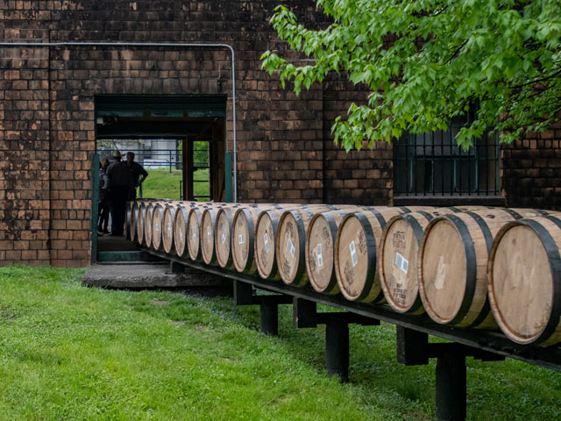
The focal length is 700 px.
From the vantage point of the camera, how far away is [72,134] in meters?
11.5

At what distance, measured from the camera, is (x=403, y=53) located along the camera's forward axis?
299 inches

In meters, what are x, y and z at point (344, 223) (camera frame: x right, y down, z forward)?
(0.50, 0.10, 5.51)

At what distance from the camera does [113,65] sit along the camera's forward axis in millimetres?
11516

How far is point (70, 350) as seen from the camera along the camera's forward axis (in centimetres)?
577

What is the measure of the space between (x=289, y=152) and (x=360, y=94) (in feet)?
5.09

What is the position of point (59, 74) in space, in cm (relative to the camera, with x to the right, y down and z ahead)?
(-360, -222, 1146)

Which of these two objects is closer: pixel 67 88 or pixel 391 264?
pixel 391 264

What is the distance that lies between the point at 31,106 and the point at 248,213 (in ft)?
18.6

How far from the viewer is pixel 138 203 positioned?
11.7 metres

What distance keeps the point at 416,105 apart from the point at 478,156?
5.95 m

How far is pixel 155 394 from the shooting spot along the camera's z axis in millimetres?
5004

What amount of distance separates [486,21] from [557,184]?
7476mm

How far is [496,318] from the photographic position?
387cm

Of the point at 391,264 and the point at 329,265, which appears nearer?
the point at 391,264

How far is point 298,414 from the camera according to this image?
4949 mm

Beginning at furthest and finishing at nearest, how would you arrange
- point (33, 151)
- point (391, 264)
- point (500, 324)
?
point (33, 151) > point (391, 264) > point (500, 324)

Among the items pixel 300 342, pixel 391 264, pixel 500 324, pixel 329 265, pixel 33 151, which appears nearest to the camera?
pixel 500 324

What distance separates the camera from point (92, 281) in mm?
9641

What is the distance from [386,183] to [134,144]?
93.6 feet

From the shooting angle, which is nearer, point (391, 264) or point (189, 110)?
point (391, 264)

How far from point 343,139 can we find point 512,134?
2595mm

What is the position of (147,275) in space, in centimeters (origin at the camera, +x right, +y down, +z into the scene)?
(-185, 91, 984)
